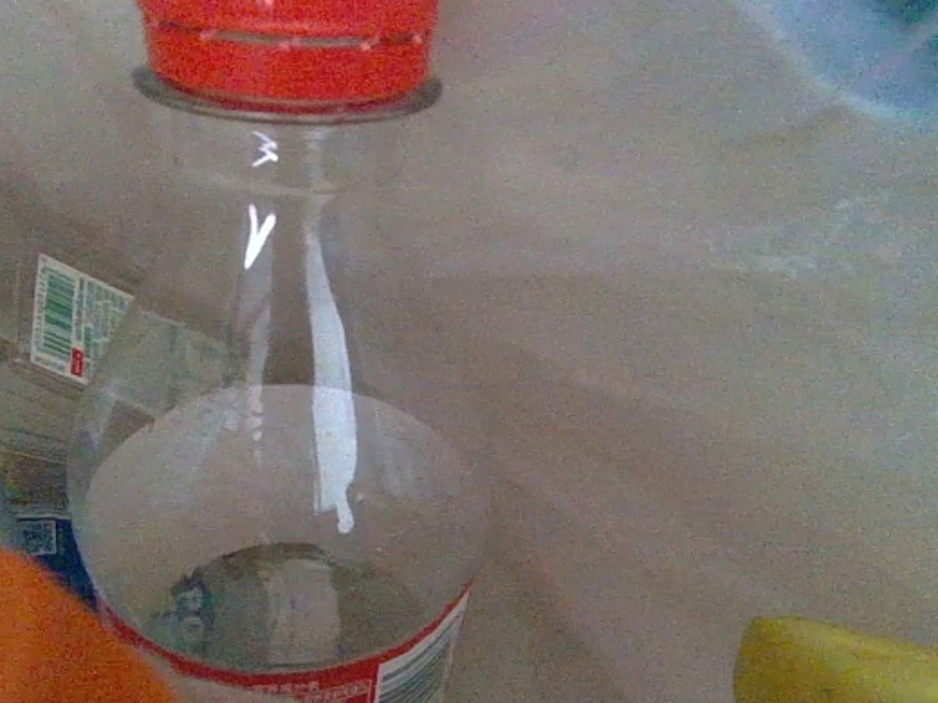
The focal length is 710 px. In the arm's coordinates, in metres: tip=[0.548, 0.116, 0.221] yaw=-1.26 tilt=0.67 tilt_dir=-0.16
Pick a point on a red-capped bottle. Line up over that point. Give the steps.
Red-capped bottle: pixel (284, 489)
Going straight down, the gripper lands at: (385, 650)
Offset right in the image ≈ -0.014 m
Offset up in the image ≈ 0.022 m
Image right, in the arm's axes = (cos(yaw), sin(yaw)) = (cos(-1.26), sin(-1.26)) = (0.306, -0.952)
Image up, in the arm's axes = (-sin(yaw), cos(yaw)) = (0.952, 0.306)
Move = offset right × image right + offset up × image up = -0.014 × (0.306, -0.952) + 0.022 × (0.952, 0.306) = (0.017, 0.020) m
Target = tip + move = (0.548, 0.116) + (0.017, 0.020) = (0.565, 0.136) m
Length of the move = √(0.017² + 0.020²) = 0.026 m
Already lined up (within 0.02 m)? 0.026 ≥ 0.02, so no
